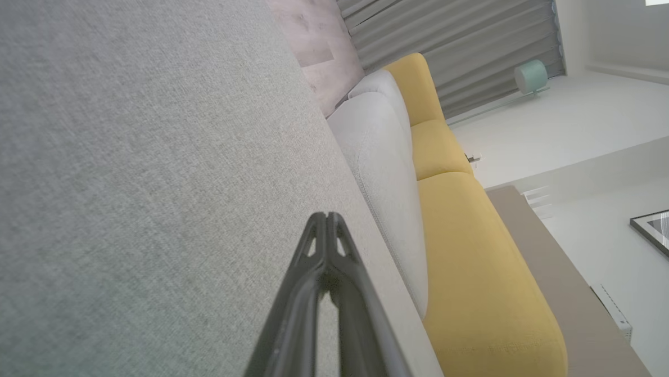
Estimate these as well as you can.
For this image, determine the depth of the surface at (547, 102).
Around 8.8 ft.
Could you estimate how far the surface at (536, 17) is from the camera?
Its depth is about 9.6 ft.
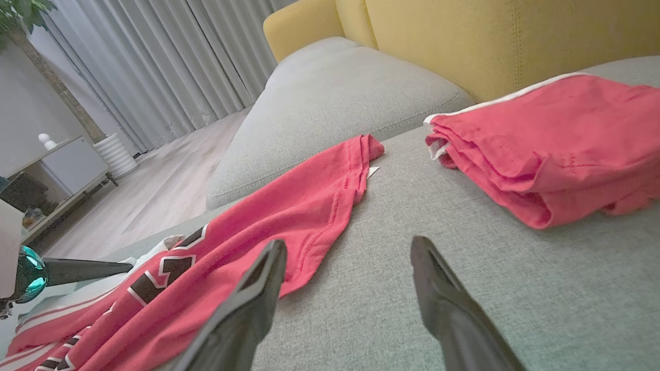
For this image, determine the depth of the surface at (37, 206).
Around 7.4 ft.
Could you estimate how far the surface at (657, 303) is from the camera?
Its depth is about 0.4 ft.
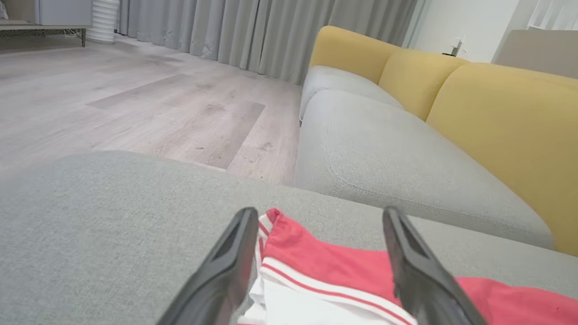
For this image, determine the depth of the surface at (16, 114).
Around 4.2 ft.
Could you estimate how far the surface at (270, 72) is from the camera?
Its depth is about 12.0 ft.
